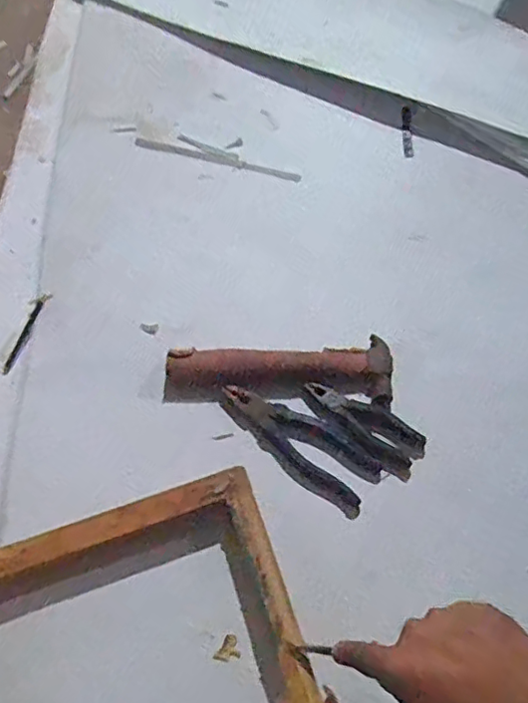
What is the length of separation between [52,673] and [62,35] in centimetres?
101.0

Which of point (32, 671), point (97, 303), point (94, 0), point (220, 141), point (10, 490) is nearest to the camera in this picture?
point (32, 671)

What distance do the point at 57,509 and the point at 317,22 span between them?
907 millimetres

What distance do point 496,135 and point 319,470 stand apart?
56.6cm

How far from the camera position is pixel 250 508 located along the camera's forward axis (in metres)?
0.557

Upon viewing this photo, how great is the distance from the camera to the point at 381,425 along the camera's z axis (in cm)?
61.9

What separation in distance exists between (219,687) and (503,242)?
66.6 centimetres

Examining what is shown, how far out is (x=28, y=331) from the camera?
0.712 metres

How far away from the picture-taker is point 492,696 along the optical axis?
0.365 metres

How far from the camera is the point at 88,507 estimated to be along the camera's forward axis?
611mm

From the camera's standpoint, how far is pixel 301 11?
3.219 ft

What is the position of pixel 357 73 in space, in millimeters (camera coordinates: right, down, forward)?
(170, -507, 1018)

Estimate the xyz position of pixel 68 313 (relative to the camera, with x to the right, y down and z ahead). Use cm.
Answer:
(-25.2, -4.9, 72.0)

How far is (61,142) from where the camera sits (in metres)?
0.823

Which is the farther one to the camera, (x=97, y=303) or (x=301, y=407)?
(x=97, y=303)

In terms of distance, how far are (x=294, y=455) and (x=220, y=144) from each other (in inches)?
19.40

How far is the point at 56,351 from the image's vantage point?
698 millimetres

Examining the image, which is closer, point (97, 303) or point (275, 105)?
point (97, 303)

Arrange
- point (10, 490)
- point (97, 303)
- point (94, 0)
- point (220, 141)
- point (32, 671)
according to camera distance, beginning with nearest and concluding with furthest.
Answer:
1. point (32, 671)
2. point (10, 490)
3. point (97, 303)
4. point (220, 141)
5. point (94, 0)

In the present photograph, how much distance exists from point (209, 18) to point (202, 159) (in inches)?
13.96

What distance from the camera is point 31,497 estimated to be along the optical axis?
611 mm

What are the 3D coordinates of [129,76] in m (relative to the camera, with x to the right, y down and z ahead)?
(-0.215, -0.440, 0.892)

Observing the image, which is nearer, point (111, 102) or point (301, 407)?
point (301, 407)
